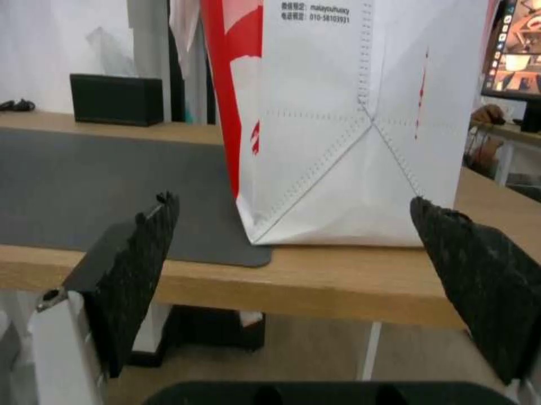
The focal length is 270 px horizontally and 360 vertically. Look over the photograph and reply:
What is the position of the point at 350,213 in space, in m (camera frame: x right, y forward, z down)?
(0.073, 0.246, 0.007)

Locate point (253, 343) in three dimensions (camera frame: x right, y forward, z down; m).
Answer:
(-0.072, 1.199, 0.461)

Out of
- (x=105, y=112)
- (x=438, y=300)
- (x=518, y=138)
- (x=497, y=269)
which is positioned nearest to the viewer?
(x=497, y=269)

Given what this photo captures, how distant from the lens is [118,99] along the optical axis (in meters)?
0.73

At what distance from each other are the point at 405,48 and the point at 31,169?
501 mm

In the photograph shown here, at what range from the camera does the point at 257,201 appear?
0.25m

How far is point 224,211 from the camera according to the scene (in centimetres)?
32.1

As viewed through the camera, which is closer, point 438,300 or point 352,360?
point 438,300

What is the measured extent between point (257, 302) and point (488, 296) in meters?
0.16

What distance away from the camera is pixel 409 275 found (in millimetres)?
231

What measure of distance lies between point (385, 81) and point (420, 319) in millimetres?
148

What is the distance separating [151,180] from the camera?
0.41 metres

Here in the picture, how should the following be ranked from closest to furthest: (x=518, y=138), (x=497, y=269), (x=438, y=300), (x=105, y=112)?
(x=497, y=269), (x=438, y=300), (x=105, y=112), (x=518, y=138)

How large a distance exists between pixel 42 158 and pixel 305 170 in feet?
1.51

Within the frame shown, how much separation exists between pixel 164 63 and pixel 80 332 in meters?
1.07

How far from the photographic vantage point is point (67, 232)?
11.11 inches

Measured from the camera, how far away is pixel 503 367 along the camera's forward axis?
7.6 centimetres

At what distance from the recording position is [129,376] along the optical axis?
106.6cm

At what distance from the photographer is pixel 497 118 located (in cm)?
130.9

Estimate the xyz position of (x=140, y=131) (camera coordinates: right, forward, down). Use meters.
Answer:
(-0.322, 0.683, -0.135)

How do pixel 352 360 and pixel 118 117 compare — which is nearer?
pixel 118 117

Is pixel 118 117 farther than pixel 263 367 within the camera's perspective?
No

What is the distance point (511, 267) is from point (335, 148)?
16.8 centimetres
